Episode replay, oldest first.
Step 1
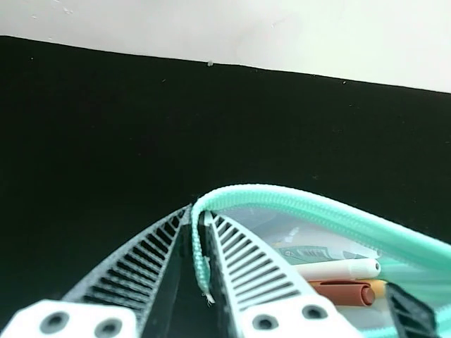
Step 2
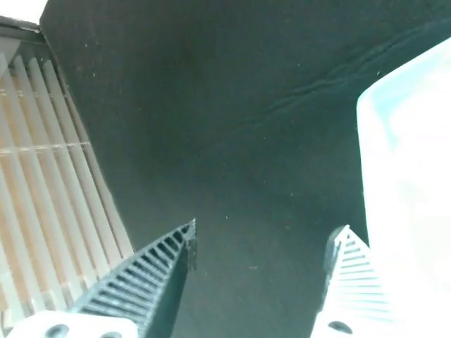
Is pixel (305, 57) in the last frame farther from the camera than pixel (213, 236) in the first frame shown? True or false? true
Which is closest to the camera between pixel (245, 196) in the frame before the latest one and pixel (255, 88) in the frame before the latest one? pixel (245, 196) in the frame before the latest one
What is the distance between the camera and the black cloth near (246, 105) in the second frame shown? 35 centimetres
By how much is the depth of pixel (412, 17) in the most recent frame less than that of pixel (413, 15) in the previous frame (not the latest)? 11 centimetres
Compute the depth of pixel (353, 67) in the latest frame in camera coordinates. 28 centimetres
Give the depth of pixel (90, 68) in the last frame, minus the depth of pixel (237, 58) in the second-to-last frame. 9 centimetres
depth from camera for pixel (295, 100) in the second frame 32 centimetres
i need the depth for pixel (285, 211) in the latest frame 35 centimetres
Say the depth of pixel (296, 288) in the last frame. 37 centimetres
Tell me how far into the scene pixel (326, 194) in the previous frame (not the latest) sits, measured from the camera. 32 centimetres
